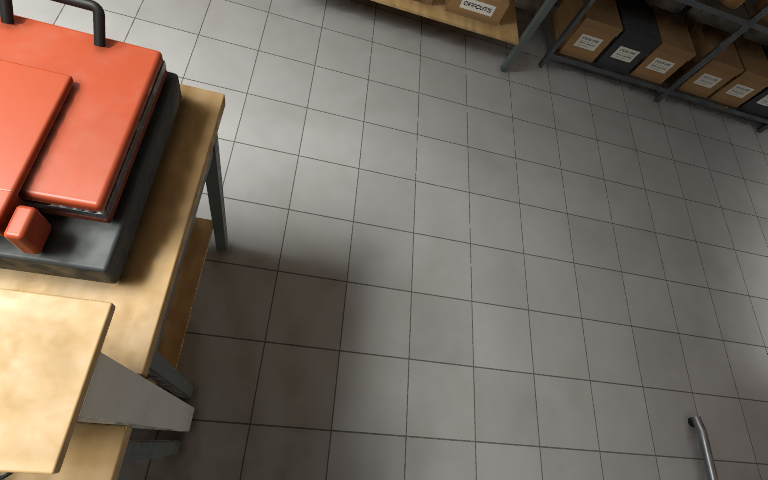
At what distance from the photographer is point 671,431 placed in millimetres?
2058

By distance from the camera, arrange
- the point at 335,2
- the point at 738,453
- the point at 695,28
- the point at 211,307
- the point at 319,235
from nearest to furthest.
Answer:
the point at 211,307 → the point at 319,235 → the point at 738,453 → the point at 335,2 → the point at 695,28

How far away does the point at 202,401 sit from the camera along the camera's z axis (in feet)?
5.162

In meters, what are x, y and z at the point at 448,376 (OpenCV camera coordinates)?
(0.276, 0.585, 1.865)

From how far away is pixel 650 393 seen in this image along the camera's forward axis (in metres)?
2.111

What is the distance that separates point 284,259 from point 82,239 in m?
1.103

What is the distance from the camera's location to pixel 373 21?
2.634m

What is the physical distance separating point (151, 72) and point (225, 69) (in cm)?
144.5

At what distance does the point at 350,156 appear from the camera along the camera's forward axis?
2187 millimetres

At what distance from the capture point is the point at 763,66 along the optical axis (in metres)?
2.946

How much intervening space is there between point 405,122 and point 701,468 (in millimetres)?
2209

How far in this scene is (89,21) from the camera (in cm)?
208.4

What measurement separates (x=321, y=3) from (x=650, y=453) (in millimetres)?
2911

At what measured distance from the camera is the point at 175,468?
147.1 cm

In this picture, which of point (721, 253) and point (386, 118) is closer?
point (386, 118)

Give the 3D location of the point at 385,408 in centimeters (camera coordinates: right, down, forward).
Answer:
(0.6, 67.4, 174.0)

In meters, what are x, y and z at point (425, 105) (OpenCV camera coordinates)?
(0.236, -0.764, 2.471)

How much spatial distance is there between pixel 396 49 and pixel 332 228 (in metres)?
1.272

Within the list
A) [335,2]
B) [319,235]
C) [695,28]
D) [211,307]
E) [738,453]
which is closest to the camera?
[211,307]

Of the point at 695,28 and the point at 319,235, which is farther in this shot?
the point at 695,28

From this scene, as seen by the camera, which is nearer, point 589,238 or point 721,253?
point 589,238

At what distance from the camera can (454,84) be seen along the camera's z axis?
2.607m

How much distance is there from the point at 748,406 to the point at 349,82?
2694mm
